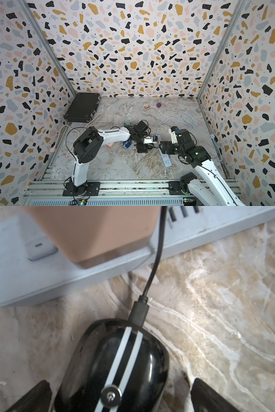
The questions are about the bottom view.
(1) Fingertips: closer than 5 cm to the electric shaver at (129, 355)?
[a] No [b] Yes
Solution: [b]
